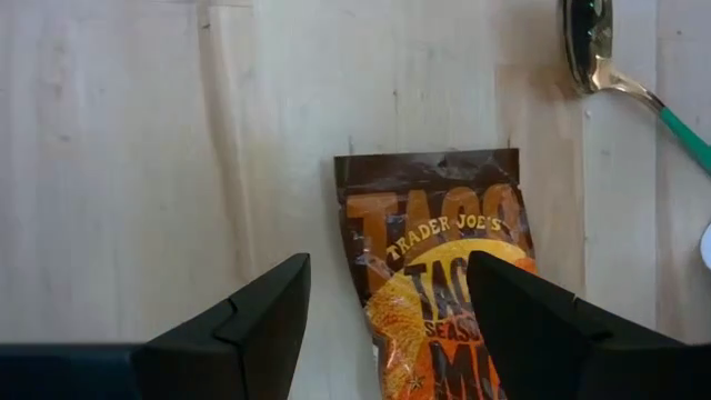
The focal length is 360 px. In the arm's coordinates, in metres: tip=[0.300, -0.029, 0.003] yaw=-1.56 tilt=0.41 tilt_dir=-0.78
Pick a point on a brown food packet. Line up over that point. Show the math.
Brown food packet: pixel (433, 203)
Spot straight below the gripper: (381, 260)
Offset right in the picture ≈ 0.021 m
Offset up in the picture ≈ 0.018 m
Picture right, in the arm's axes = (cos(yaw), sin(yaw)) = (cos(-1.56), sin(-1.56)) = (0.011, -1.000)
Picture up, in the arm's axes = (-sin(yaw), cos(yaw)) = (1.000, 0.011)
Move = offset right * picture right + offset up * picture up = 0.021 * (0.011, -1.000) + 0.018 * (1.000, 0.011) = (0.018, -0.021) m
Target = tip + move = (0.300, -0.029) + (0.018, -0.021) = (0.318, -0.050) m
Length of the move = sqrt(0.018^2 + (-0.021)^2) = 0.028 m
Lined up to begin with (within 0.02 m)? 0.028 >= 0.02, so no
